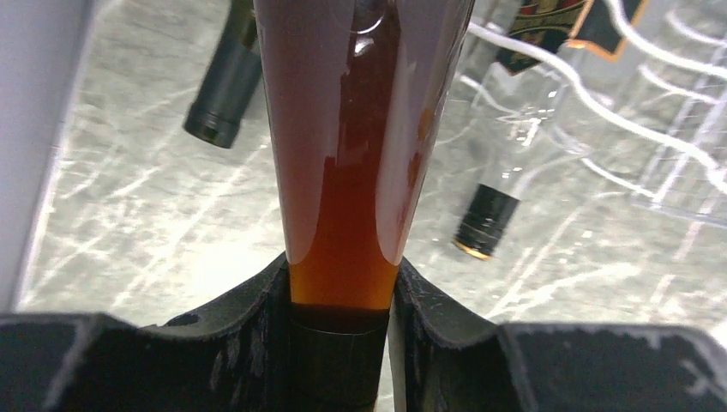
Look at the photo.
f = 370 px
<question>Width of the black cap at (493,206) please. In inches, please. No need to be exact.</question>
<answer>My estimate is 1 inch.</answer>
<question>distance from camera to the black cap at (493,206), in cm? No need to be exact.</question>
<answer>Somewhere near 24 centimeters.</answer>
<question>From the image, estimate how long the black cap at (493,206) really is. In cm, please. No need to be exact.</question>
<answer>5 centimeters end to end.</answer>
